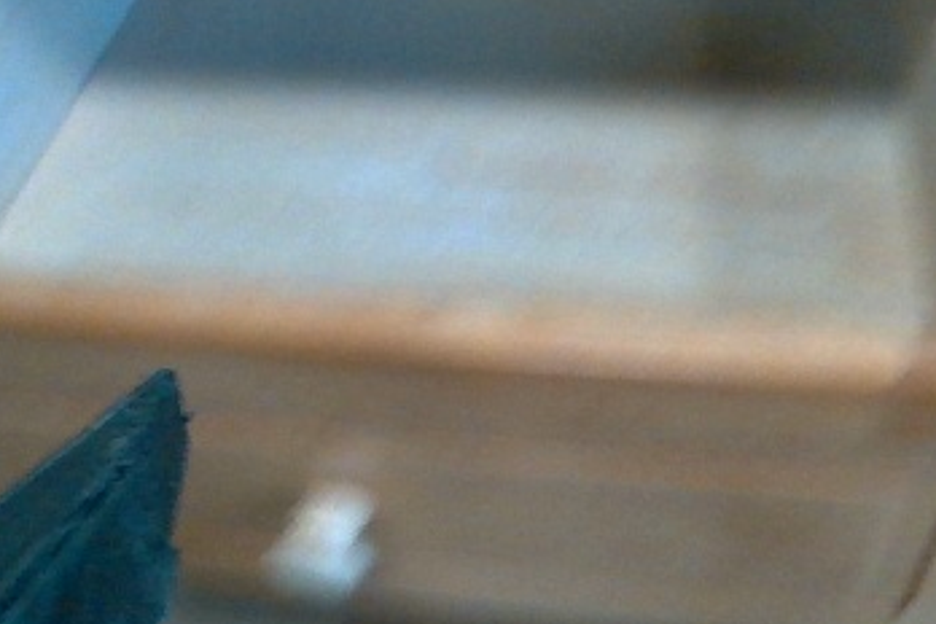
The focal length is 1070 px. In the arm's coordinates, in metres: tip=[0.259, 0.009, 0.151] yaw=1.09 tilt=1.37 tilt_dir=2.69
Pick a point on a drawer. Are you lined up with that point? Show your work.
Drawer: at (439, 208)
Going straight down, the gripper lands: below the image
Gap right in the image ≈ -0.052 m
Gap up in the image ≈ 0.222 m
Image right, in the arm's axes = (cos(yaw), sin(yaw)) = (cos(1.09), sin(1.09)) = (0.462, 0.887)
Image up, in the arm's axes = (-sin(yaw), cos(yaw)) = (-0.887, 0.462)
Move = gap right × image right + gap up × image up = -0.052 × (0.462, 0.887) + 0.222 × (-0.887, 0.462) = (-0.221, 0.056) m
Goal = tip + move = (0.259, 0.009) + (-0.221, 0.056) = (0.038, 0.065) m
Length of the move = √((-0.221)² + 0.056²) = 0.228 m
Lined up (within 0.02 m)? 0.228 ≥ 0.02, so no
